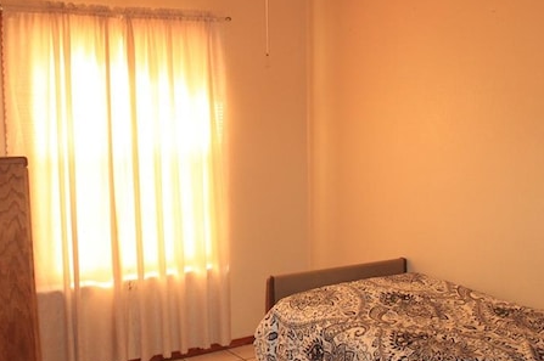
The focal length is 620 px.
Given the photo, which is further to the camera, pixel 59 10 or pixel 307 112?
pixel 307 112

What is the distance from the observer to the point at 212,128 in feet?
14.1

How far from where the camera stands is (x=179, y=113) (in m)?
4.20

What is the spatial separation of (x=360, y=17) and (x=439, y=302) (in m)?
2.08

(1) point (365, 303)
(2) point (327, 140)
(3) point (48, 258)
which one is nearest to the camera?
(1) point (365, 303)

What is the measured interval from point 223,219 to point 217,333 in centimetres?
85

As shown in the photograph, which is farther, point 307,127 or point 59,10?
point 307,127

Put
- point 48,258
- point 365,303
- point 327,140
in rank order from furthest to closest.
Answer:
1. point 327,140
2. point 48,258
3. point 365,303

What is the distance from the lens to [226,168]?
4414 millimetres

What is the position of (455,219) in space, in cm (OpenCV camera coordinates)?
(109, 23, 366)

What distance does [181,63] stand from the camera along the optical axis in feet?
13.7

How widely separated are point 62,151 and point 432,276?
2.43 m

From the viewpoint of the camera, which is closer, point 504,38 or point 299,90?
point 504,38

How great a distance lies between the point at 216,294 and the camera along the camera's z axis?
4426 millimetres

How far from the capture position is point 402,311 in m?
3.13

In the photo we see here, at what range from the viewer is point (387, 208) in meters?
4.18

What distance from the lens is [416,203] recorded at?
394 centimetres

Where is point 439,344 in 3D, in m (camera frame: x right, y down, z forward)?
(0.72, 0.70, 2.61)

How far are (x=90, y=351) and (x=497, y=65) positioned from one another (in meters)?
3.05

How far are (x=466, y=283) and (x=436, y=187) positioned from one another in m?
0.61

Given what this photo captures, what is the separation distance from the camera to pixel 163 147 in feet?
13.6

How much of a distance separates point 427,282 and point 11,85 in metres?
2.75

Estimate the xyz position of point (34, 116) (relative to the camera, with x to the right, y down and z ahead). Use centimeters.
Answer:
(-145, -39, 376)
